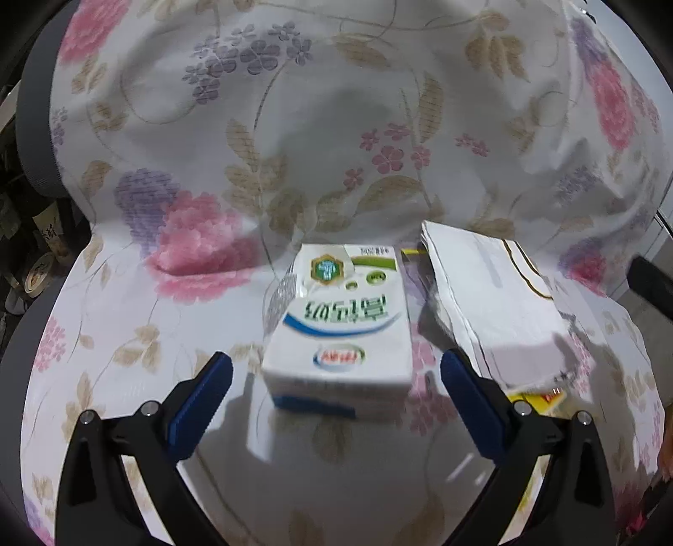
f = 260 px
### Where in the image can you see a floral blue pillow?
Not found.

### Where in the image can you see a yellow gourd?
Can't see any yellow gourd.

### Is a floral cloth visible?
Yes.

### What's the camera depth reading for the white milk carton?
Approximately 4.6 inches.

